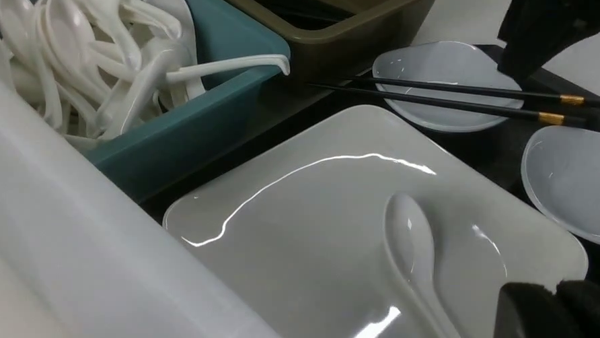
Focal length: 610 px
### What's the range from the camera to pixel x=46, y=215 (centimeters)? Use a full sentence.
Pixel x=46, y=215 has a depth from the camera of 31.2 cm.

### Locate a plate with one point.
x=296, y=241

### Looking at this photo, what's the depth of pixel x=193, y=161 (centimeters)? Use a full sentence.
From where the picture was taken, pixel x=193, y=161 is about 47.5 cm away.

